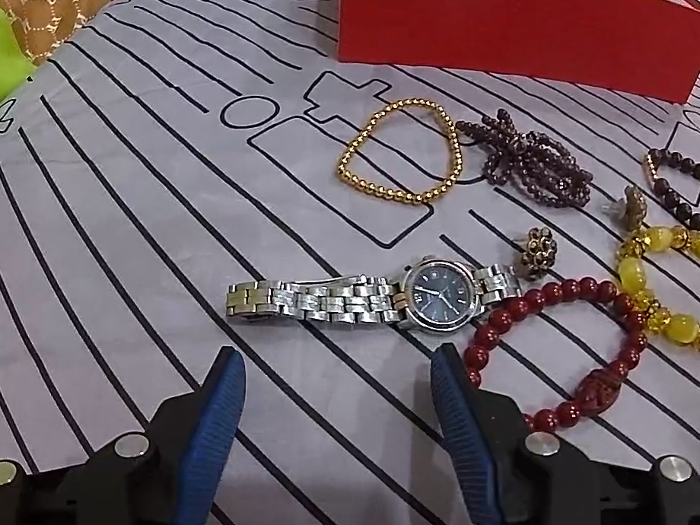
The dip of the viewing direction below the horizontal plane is 54°.
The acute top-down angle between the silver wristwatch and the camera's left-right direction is 0°.
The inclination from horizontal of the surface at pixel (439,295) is 8°.
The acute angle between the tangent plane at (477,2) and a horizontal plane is 88°.
